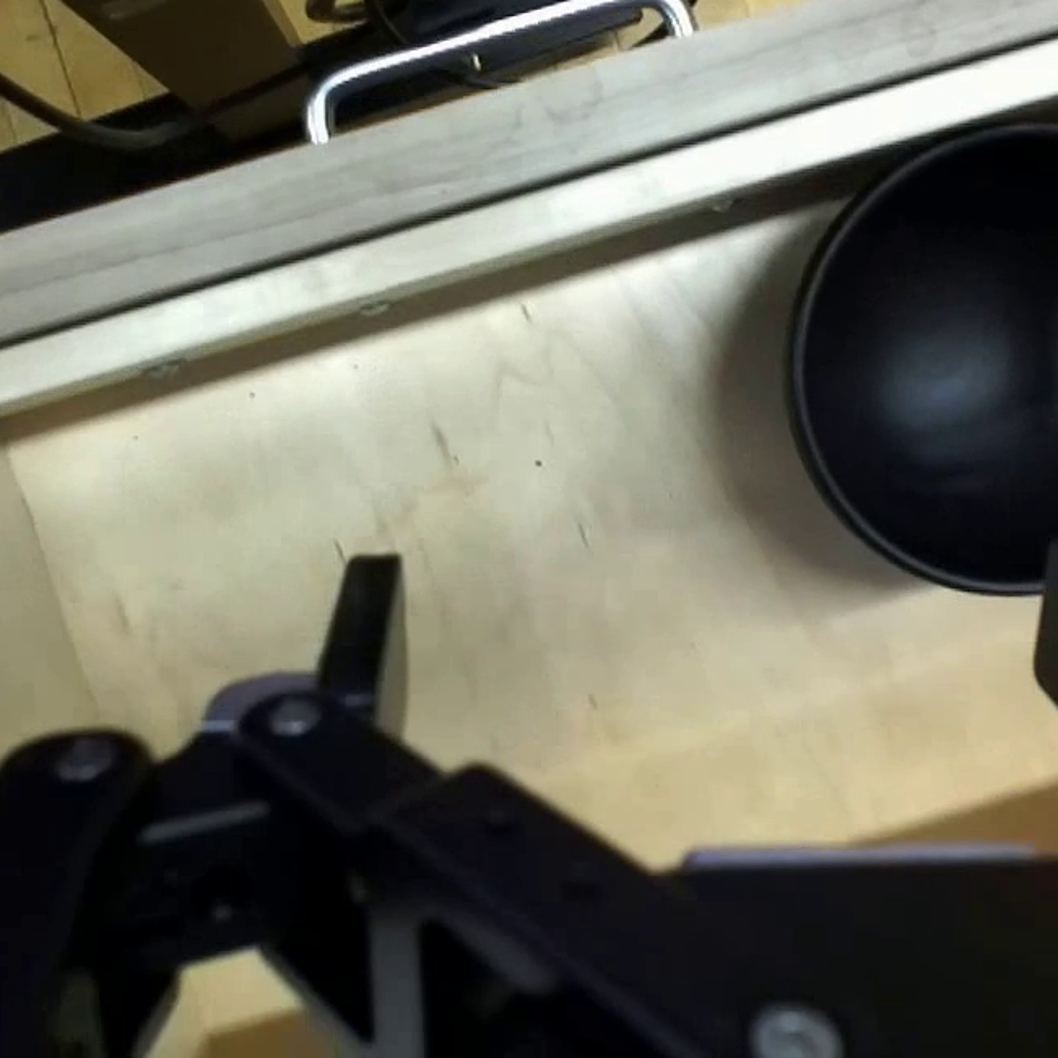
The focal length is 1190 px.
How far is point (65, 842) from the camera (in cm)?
9.4
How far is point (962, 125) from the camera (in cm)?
28.6
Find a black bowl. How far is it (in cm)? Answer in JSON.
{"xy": [1027, 351], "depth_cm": 34.6}
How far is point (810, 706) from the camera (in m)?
0.375
